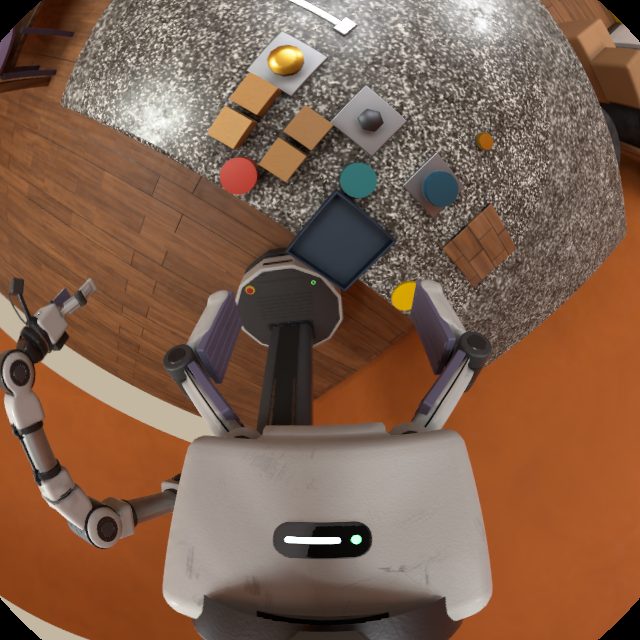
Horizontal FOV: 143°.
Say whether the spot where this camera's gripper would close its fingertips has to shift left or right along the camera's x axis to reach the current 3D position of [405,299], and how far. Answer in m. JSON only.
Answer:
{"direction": "right", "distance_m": 0.207}

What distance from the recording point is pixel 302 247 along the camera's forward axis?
0.512 meters

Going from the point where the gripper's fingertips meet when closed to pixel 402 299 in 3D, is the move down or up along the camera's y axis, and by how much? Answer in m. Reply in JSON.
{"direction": "up", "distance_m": 0.040}

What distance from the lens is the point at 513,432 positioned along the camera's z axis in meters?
0.844

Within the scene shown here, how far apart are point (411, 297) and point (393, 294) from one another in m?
0.049

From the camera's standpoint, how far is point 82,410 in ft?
7.437

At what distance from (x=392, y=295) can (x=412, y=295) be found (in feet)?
0.170

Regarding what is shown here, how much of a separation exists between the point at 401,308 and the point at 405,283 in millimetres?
75

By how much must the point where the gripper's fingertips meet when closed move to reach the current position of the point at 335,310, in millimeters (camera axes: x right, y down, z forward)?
(75, -38, 1142)

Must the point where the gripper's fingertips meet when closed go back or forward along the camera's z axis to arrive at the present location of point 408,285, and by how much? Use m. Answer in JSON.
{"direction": "forward", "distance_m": 0.437}

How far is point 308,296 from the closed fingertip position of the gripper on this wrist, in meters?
1.088

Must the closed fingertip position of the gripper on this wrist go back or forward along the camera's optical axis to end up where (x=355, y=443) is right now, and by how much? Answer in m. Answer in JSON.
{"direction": "back", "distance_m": 0.083}

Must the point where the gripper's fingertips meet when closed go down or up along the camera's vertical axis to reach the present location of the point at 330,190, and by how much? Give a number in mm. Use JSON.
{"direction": "up", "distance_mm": 233}

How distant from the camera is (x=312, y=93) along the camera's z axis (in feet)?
1.030

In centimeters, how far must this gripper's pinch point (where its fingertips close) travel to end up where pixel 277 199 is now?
39.0

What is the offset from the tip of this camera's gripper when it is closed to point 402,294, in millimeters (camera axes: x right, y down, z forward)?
(196, -51, 454)

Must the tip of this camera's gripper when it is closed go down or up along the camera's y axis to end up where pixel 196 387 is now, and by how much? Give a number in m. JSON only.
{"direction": "down", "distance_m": 0.034}

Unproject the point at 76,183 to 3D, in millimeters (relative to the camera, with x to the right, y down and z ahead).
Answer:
(-1491, -836, 887)

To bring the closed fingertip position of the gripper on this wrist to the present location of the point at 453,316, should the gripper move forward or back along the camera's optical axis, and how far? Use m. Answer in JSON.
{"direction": "back", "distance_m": 0.034}

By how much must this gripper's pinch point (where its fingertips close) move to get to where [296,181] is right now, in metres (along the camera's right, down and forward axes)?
(-0.046, -0.247, 0.288)
